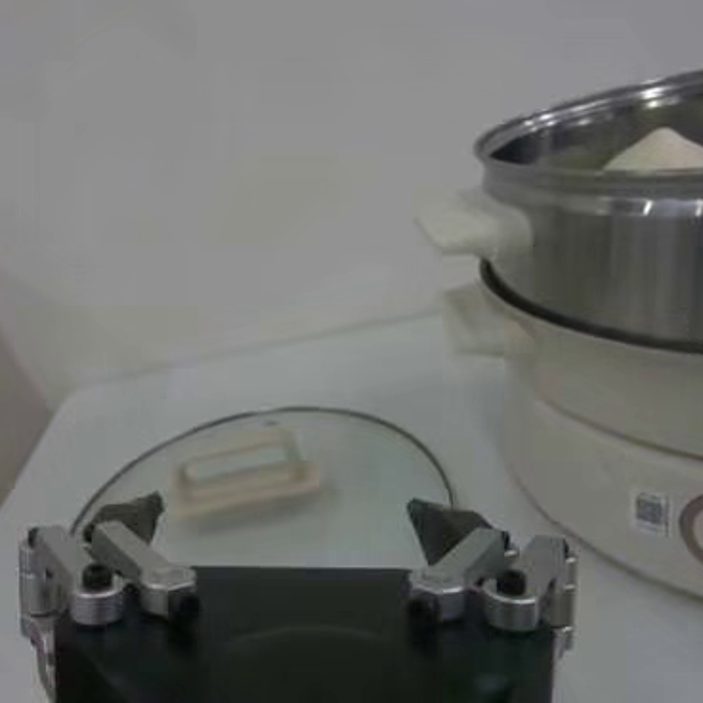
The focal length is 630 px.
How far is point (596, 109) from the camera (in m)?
0.409
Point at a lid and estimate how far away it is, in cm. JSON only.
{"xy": [287, 484], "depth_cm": 41.6}
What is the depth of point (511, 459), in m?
0.411
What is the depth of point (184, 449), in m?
0.537
